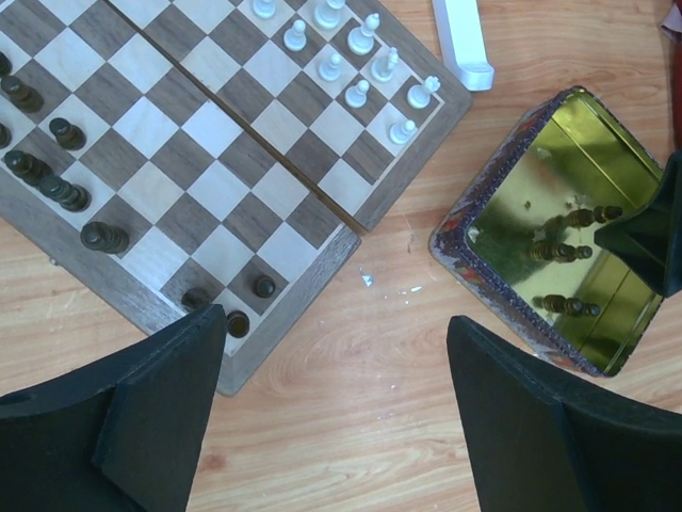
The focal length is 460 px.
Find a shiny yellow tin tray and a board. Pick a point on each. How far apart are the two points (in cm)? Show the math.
Shiny yellow tin tray: at (571, 165), depth ~ 40.9 cm
Board: at (223, 219), depth ~ 30.9 cm
Gap across the image ~ 29.2 cm
Depth gap = 40.9 - 30.9 = 10.0 cm
Straight-line distance = sqrt(gap across the image**2 + depth gap**2) = sqrt(29.2**2 + 10.0**2) = 30.9 cm
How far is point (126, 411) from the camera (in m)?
0.081
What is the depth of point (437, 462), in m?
0.367
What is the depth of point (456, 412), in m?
0.373
